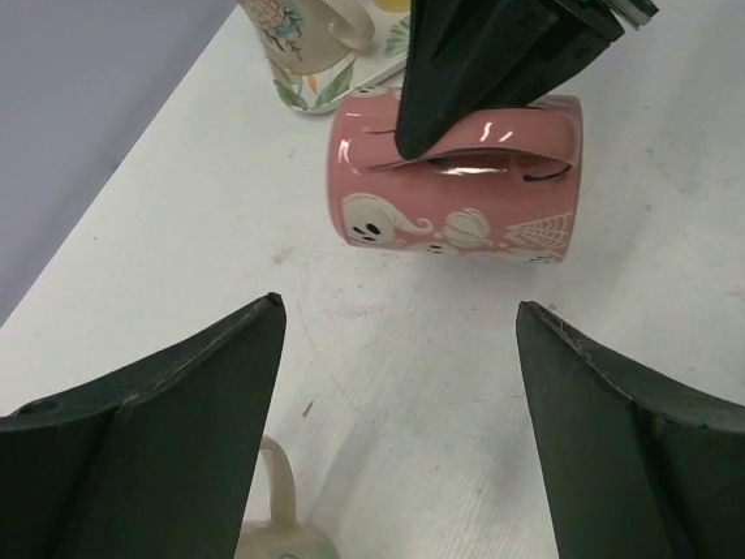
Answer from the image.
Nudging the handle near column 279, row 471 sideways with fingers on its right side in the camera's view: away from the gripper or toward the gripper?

away from the gripper

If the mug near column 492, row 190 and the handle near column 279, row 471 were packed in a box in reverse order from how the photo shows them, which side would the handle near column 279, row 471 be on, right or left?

right

